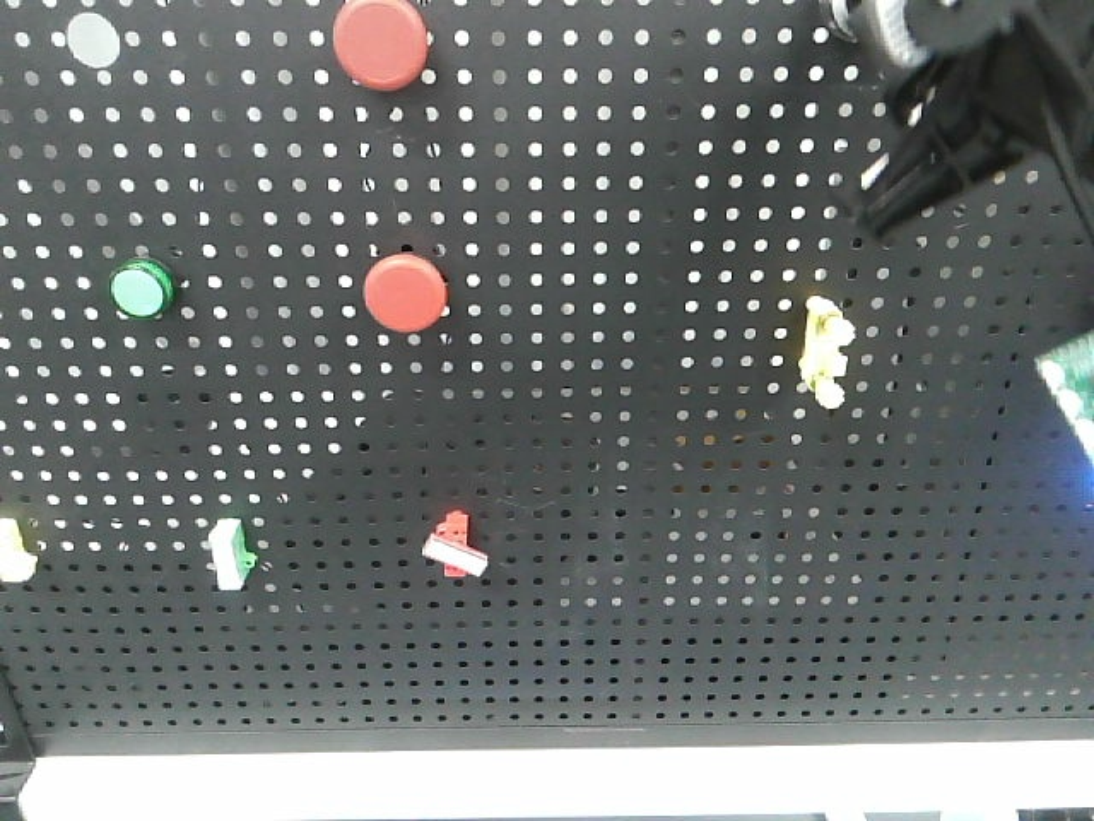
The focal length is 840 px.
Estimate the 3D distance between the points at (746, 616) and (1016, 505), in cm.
16.9
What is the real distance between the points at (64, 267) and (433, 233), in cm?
18.1
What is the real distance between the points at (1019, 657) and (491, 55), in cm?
48.2
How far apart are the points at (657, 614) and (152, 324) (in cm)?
32.9
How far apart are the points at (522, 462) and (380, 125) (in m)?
0.191
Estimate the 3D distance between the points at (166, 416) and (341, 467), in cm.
9.5
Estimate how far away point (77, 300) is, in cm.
41.7
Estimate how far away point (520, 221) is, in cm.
40.6
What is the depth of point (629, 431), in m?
0.460
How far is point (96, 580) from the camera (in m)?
0.497
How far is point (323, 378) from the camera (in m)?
0.438
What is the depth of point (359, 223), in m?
0.403
